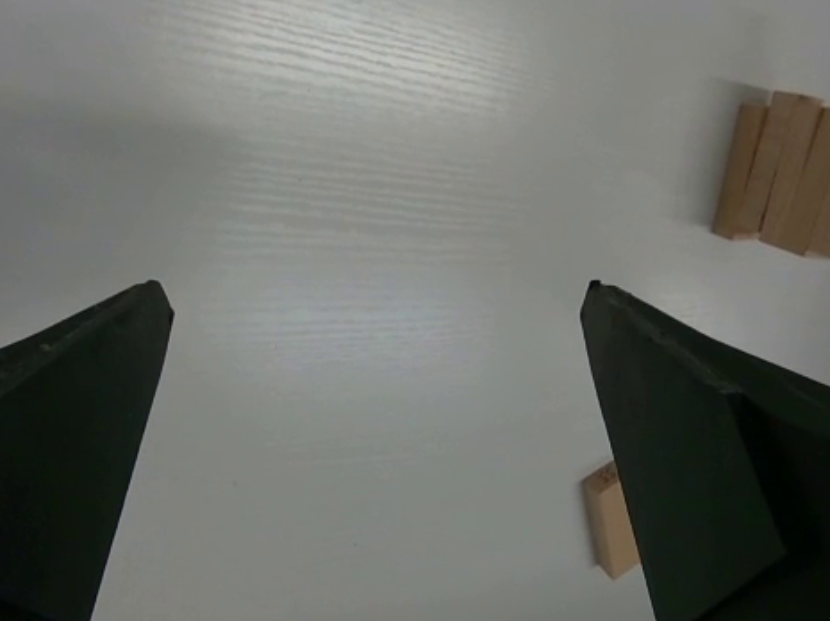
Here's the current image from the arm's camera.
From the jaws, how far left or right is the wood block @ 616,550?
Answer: Right: 5.4 inches.
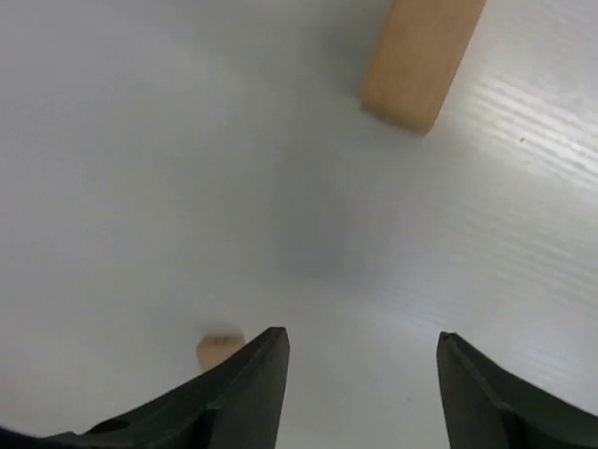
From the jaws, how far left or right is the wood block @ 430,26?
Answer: Right: 0.9 inches.
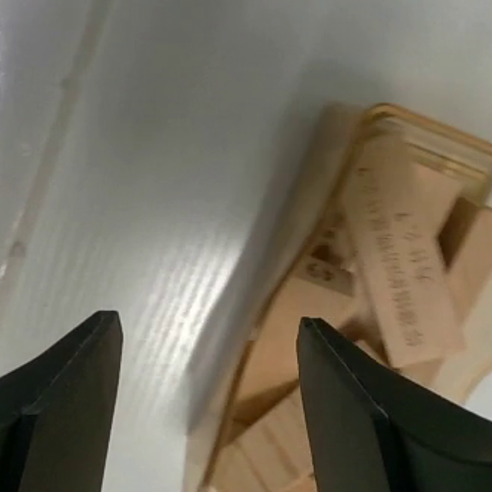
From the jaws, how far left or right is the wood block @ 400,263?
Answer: Right: 2.5 inches.
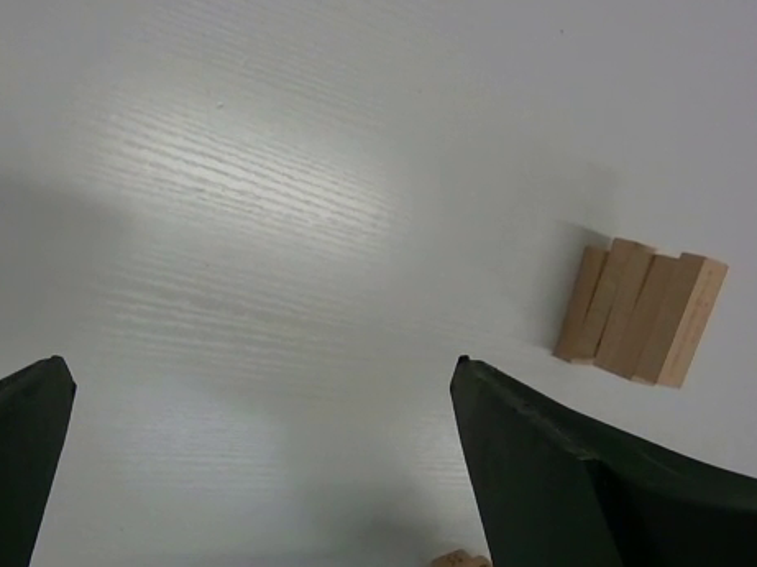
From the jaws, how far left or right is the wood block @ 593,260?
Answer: Right: 7.9 inches.
